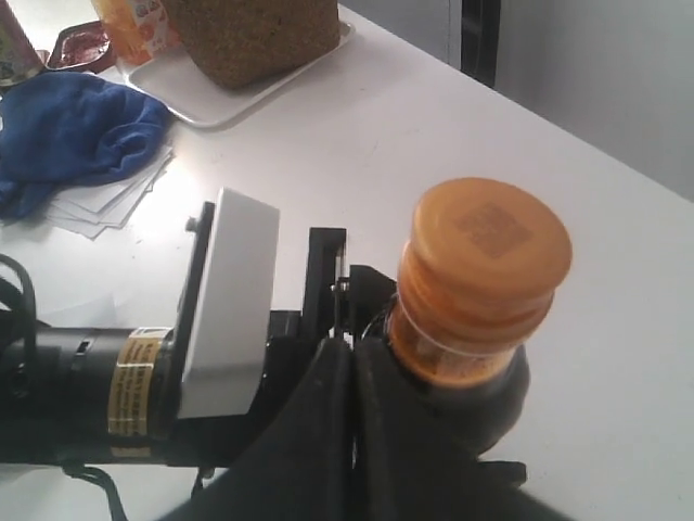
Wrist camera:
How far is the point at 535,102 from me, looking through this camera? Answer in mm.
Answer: 1178
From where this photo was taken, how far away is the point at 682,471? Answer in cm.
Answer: 31.0
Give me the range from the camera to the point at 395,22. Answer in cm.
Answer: 129.0
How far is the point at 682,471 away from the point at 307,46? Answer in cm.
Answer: 52.8
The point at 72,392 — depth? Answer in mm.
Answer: 198
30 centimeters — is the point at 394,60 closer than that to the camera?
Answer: No
